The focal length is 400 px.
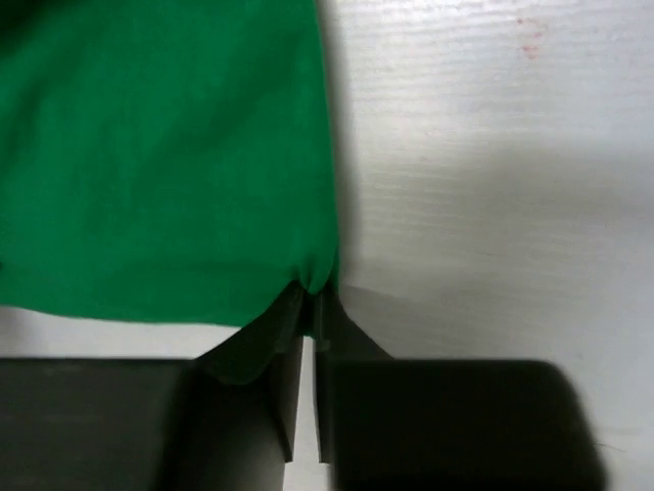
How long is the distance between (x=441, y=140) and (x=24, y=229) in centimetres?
20.8

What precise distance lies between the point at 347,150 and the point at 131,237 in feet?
0.350

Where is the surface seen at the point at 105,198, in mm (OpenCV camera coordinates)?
(-98, -23, 175)

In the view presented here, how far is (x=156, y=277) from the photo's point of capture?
18.0cm

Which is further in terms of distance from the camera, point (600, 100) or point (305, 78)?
point (305, 78)

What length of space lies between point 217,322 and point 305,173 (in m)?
0.081

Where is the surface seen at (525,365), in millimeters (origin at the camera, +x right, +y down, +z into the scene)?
(18, 10, 36)

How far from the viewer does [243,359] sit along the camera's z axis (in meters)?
0.079

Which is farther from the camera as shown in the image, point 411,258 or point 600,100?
point 411,258

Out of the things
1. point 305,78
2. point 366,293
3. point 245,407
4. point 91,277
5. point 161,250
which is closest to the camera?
point 245,407

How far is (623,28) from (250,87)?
0.345 ft

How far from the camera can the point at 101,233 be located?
0.599 ft

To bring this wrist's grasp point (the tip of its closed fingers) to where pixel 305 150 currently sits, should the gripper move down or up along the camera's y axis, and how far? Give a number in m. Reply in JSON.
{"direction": "up", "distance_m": 0.050}

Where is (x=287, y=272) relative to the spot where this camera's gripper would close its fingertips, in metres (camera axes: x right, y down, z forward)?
(-0.009, -0.009, 0.004)

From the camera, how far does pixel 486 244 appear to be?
0.417 ft

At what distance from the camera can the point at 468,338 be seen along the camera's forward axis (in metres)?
0.139

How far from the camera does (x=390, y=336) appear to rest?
0.151 metres

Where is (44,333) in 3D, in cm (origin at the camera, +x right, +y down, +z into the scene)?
(-16.9, 4.9, 23.6)

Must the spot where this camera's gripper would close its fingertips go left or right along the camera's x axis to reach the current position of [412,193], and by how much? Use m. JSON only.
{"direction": "right", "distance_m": 0.034}

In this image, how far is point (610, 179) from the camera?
0.109 meters

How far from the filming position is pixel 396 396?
33 millimetres

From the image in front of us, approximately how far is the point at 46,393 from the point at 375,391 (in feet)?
0.090

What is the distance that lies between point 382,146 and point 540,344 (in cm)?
8.3

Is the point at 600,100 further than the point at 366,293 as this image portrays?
No

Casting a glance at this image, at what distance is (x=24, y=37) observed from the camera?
6.28 inches

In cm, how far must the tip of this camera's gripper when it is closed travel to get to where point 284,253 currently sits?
1.9

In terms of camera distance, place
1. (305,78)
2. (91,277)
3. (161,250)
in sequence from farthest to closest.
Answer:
(91,277) → (161,250) → (305,78)
